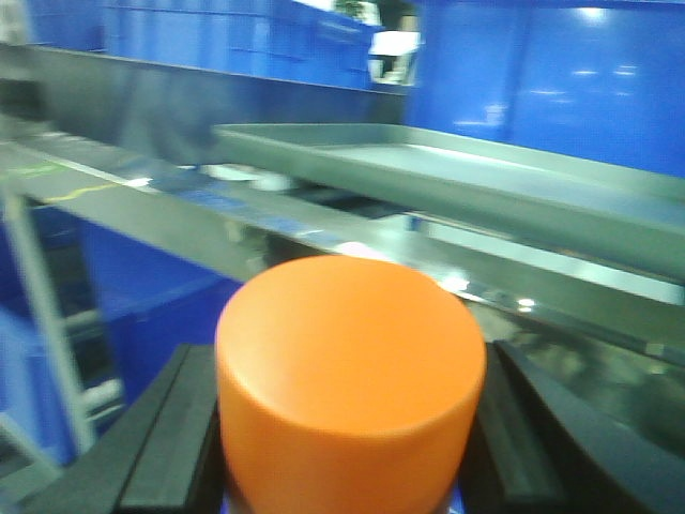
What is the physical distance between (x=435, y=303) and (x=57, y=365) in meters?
0.52

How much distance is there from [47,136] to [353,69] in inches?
24.17

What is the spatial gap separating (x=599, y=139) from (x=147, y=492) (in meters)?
0.56

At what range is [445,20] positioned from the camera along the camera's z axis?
59.0 cm

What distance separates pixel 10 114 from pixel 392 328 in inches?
16.51

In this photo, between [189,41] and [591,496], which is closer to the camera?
[591,496]

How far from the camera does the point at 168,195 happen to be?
0.965ft

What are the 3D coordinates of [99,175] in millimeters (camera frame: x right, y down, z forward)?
(-152, -40, 333)

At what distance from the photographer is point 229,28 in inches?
31.52

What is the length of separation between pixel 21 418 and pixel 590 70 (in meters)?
0.77

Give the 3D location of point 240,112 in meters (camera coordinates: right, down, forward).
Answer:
(-0.105, -0.131, 0.547)

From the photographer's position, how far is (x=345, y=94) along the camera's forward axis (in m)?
0.70

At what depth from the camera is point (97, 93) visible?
1.444 feet

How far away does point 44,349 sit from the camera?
0.60m

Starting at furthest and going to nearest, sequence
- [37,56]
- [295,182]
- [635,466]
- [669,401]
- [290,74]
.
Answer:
[290,74]
[37,56]
[295,182]
[669,401]
[635,466]

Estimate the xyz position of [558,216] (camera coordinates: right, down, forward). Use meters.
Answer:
(0.096, -0.010, 0.236)

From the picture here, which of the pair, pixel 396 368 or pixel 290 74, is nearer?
pixel 396 368

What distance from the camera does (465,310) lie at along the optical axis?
0.10m

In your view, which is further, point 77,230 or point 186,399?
point 77,230

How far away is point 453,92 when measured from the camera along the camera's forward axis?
1.981 feet

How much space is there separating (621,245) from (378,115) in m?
0.60

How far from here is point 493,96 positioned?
579 millimetres

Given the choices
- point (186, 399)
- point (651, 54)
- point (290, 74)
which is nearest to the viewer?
point (186, 399)
